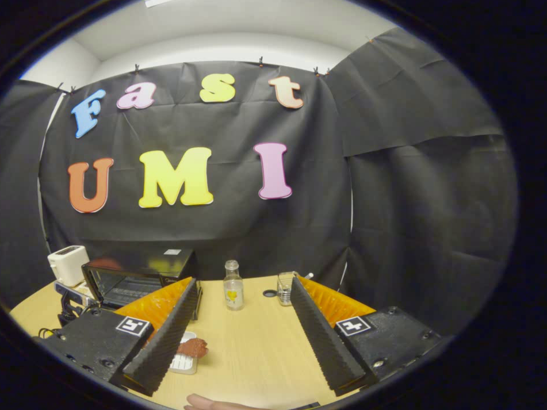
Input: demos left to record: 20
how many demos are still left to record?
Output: there are 20 demos left to record.
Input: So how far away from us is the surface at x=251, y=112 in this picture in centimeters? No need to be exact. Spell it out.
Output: Eighty-four centimetres.
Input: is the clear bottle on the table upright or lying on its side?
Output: standing upright
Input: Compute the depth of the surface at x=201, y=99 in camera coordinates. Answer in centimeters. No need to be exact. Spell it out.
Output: Seventy-seven centimetres.
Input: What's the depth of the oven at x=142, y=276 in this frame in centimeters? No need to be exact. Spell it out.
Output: Thirty-five centimetres.
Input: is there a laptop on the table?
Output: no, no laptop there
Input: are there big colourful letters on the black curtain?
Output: yes, colourful letters are stuck across the black curtain.
